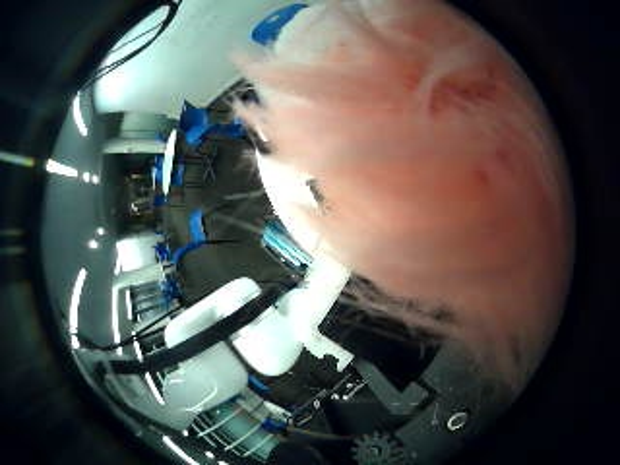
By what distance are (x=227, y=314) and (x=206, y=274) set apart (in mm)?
3303

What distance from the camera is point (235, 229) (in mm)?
1906

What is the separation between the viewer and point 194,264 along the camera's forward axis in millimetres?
2996

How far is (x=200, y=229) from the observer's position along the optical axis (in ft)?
4.996

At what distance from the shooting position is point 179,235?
11.437 ft

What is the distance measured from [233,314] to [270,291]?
0.085 meters

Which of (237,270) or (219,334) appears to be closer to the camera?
(219,334)

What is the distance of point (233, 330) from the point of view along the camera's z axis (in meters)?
0.184

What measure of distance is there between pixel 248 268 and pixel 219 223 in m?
0.899

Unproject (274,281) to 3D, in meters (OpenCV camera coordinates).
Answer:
(-0.398, 0.632, 1.645)

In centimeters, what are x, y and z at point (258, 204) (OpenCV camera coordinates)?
(-56.3, -27.7, 161.0)

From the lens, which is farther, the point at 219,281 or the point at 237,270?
the point at 219,281

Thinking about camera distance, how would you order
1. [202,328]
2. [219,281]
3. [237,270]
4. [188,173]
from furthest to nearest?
[188,173] > [219,281] > [237,270] > [202,328]

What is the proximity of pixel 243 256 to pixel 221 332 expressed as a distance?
188.4 cm

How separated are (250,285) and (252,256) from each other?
5.435ft

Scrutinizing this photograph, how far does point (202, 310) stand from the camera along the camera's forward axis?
7.16 inches

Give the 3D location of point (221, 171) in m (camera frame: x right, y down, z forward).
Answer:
(-1.340, -0.891, 1.982)

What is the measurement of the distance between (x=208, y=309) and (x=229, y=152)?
2333 mm

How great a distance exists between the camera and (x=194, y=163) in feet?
6.673

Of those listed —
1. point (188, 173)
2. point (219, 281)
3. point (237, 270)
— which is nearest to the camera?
point (237, 270)

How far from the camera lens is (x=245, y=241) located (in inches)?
71.78

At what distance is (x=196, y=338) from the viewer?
5.54 inches

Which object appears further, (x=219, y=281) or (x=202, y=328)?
(x=219, y=281)
